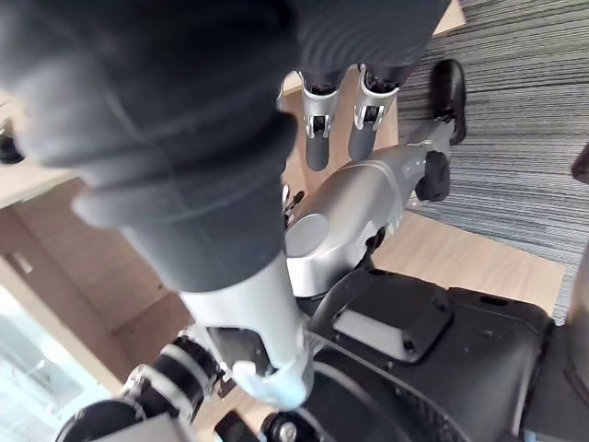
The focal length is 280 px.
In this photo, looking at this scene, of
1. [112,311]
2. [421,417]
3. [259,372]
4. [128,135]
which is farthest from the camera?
[112,311]

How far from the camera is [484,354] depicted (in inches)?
4.98

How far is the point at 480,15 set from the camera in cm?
54.5

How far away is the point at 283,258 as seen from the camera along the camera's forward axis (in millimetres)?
81

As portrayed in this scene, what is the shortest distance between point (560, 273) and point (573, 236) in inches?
3.78

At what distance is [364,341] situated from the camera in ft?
0.48

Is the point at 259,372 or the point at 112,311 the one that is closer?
the point at 259,372

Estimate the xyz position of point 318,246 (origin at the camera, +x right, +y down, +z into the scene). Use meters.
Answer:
(0.033, 0.015, 0.284)

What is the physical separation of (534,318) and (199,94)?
175 mm

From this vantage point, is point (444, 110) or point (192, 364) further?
point (444, 110)

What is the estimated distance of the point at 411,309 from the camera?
14.8 cm

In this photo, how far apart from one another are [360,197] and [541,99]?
1.741 feet

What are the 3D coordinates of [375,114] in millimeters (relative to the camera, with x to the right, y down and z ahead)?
(54, -71, 169)

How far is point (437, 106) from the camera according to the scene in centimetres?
67.8

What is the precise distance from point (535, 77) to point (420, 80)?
0.23m

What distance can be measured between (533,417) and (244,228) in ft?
0.49

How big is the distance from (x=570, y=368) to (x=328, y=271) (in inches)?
7.22

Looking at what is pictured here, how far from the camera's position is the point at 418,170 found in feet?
1.49

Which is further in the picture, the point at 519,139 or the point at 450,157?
the point at 450,157

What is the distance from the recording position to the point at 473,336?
13.4 centimetres

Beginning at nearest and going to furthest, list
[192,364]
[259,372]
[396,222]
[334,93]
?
[259,372]
[334,93]
[192,364]
[396,222]

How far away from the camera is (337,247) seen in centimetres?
28.1

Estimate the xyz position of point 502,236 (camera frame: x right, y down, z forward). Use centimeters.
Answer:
(57.9, 1.2, 74.7)
